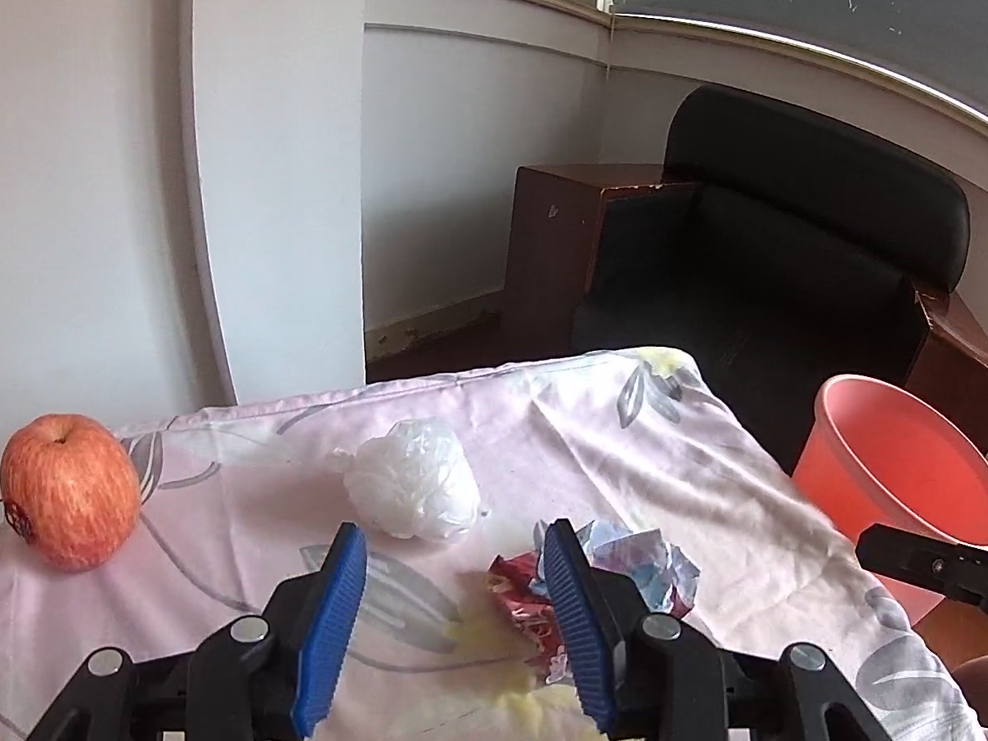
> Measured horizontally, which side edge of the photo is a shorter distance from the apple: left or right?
Left.
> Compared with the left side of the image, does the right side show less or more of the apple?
Less.
